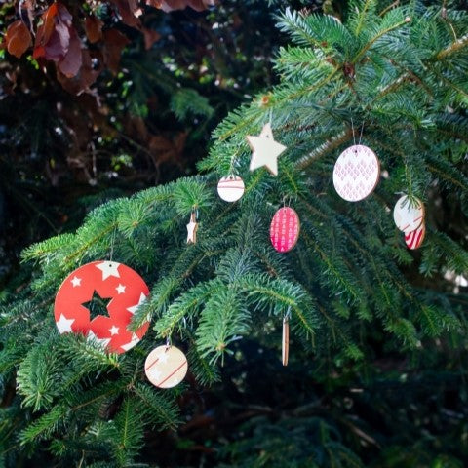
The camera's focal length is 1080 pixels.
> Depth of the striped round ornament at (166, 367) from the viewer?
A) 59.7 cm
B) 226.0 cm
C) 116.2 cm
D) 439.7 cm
C
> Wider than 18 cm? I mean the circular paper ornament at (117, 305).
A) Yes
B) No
B
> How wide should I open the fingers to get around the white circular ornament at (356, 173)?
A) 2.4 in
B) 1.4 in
A
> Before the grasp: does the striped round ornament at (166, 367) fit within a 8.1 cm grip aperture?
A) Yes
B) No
A
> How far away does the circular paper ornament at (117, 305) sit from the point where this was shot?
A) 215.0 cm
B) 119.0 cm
B
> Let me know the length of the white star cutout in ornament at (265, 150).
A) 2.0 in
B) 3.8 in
A
